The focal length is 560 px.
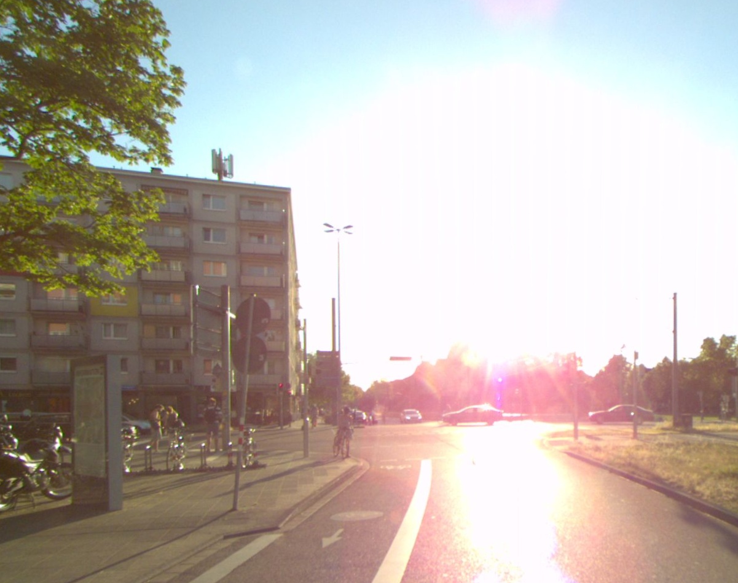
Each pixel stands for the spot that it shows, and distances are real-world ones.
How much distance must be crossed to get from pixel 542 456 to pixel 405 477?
199 inches

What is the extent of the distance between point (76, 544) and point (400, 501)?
15.0ft

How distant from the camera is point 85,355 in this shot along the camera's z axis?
2031 inches

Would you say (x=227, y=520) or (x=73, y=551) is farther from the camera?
(x=227, y=520)

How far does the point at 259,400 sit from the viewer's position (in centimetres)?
6064

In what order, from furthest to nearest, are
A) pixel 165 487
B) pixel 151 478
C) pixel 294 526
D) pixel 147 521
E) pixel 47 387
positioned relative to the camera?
1. pixel 47 387
2. pixel 151 478
3. pixel 165 487
4. pixel 147 521
5. pixel 294 526

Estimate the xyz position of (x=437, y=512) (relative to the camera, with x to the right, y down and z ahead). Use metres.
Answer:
(1.06, 3.39, 8.25)

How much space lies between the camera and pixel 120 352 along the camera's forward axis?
2022 inches

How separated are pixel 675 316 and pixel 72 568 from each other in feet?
92.0

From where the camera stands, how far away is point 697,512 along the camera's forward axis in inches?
248

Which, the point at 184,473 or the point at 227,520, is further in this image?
the point at 184,473

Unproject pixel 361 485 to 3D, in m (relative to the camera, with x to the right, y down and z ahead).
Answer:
(-0.15, 4.16, 11.90)

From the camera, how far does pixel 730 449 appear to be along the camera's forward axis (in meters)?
14.9

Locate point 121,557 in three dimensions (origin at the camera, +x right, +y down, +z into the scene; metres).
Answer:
(-2.75, 3.05, 6.69)

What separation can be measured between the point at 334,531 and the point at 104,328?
48598 mm

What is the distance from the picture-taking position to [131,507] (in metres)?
10.0

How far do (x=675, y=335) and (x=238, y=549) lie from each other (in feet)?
86.6

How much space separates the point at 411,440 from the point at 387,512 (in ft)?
54.9

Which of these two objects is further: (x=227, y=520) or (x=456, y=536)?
(x=227, y=520)

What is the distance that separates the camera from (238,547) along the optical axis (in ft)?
22.9

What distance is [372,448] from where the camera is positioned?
2141 cm

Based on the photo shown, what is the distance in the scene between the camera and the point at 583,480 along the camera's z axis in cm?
1040

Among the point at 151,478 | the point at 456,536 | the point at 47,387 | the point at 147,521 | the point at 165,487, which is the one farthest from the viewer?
the point at 47,387
